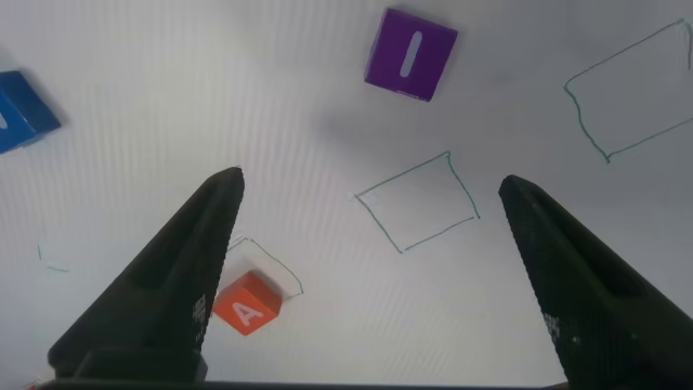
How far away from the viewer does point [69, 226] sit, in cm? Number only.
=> 21
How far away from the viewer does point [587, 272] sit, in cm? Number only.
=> 8
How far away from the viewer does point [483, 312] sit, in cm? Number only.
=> 22
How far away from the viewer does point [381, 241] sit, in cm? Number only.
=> 20
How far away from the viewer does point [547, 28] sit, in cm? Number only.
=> 15
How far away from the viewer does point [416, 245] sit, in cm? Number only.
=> 20
